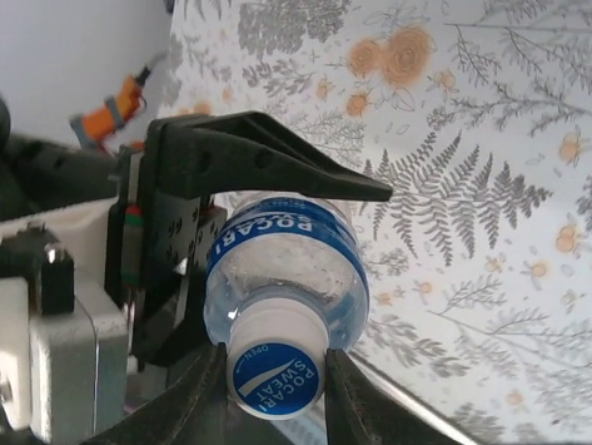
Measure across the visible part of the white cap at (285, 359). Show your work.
True size ≈ 2.6 cm
Edges: (228, 353), (324, 364)
Size in the image = √((324 − 228)² + (364 − 353)²) = 97 px
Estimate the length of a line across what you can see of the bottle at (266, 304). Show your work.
True size ≈ 5.8 cm
Edges: (206, 299), (367, 314)
Size in the image = √((367 − 206)² + (314 − 299)²) = 162 px
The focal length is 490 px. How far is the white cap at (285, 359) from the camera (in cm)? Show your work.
Depth = focal length × true size / size in the image = 490 × 2.6 / 97 = 13.1 cm
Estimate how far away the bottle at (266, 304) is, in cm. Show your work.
Depth = focal length × true size / size in the image = 490 × 5.8 / 162 = 17.5 cm
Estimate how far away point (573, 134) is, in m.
0.317
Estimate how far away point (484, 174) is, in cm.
36.1
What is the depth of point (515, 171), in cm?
34.6
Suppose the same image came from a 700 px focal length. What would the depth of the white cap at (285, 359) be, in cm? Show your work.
Depth = focal length × true size / size in the image = 700 × 2.6 / 97 = 18.8 cm
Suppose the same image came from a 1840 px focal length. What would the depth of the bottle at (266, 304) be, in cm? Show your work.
Depth = focal length × true size / size in the image = 1840 × 5.8 / 162 = 65.9 cm
